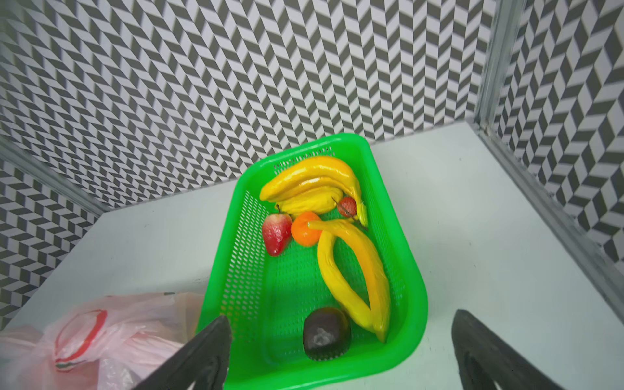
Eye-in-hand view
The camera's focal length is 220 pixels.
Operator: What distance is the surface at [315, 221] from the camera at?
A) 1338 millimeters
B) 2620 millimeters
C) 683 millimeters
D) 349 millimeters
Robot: D
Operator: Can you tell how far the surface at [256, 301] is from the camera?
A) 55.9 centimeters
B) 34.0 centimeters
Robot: B
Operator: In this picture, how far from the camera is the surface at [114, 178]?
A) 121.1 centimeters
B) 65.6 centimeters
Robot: B
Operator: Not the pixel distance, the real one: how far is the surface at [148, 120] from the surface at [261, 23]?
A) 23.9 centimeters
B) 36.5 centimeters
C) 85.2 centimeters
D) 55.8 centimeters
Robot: B
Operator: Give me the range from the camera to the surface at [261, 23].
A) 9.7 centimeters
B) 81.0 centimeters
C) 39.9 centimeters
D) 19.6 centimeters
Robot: C
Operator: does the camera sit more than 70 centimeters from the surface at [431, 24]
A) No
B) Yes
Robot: A
